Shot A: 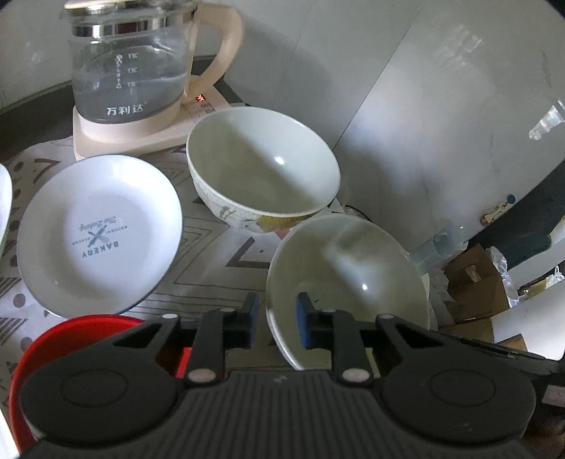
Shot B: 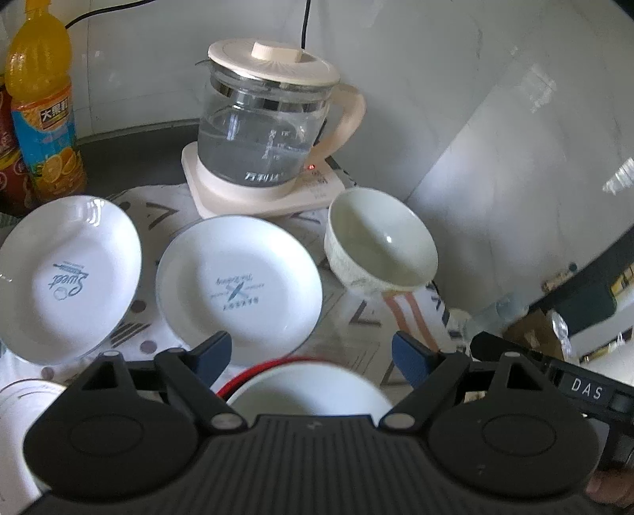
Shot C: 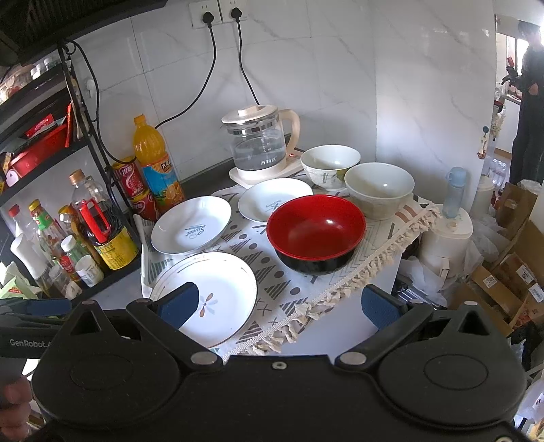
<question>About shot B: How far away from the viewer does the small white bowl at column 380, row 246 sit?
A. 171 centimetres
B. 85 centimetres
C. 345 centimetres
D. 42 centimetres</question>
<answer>D</answer>
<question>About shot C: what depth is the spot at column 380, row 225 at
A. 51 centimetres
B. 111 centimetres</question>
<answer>A</answer>
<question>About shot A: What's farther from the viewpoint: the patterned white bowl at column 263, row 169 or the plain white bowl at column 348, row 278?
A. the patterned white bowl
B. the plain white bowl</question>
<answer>A</answer>
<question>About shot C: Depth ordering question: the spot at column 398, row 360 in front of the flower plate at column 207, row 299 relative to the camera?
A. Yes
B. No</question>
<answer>A</answer>
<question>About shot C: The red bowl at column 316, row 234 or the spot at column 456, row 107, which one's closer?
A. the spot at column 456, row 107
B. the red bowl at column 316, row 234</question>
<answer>B</answer>
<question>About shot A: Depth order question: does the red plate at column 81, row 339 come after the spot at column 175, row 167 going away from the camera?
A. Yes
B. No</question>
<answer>B</answer>
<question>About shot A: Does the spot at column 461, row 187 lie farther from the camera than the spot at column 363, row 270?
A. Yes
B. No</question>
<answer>A</answer>
